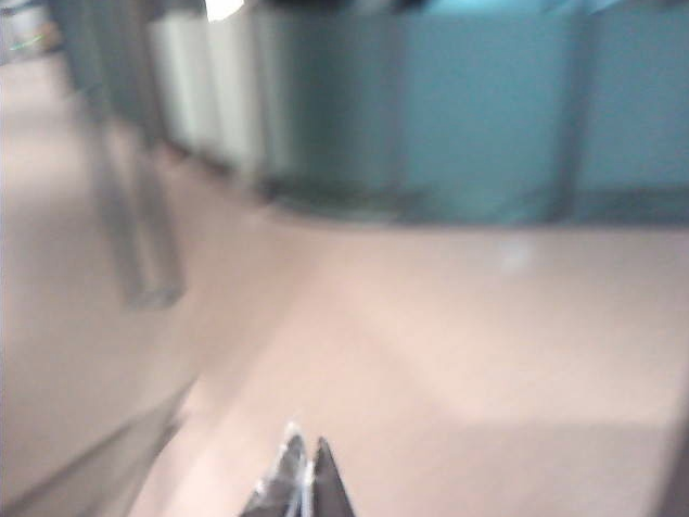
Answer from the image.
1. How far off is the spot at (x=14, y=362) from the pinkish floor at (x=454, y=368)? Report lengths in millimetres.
1484 millimetres
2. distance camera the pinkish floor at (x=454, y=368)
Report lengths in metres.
1.623 metres
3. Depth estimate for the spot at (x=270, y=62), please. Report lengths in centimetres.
260.5 centimetres
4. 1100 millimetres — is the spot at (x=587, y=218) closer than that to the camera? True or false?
False
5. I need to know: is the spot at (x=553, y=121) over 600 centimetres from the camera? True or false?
False
